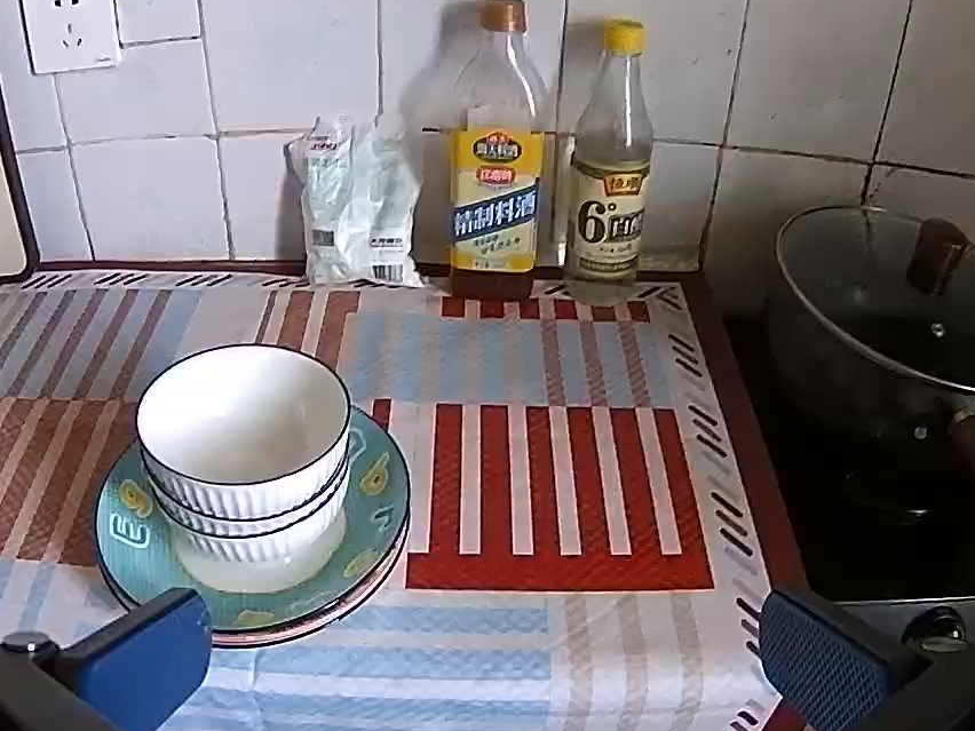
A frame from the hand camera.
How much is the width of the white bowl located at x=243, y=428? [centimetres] 11.8 cm.
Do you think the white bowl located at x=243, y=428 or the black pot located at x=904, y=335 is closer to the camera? The white bowl.
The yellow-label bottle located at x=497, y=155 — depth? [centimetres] 64.8 cm.
